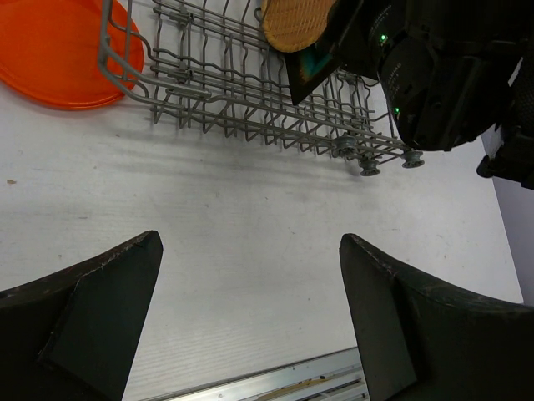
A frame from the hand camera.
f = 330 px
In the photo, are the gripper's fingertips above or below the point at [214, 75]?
below
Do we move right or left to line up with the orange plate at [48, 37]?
left
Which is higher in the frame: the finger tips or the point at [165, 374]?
the finger tips
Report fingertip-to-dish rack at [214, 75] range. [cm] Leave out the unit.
32.6
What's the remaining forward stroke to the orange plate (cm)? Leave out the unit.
25.5
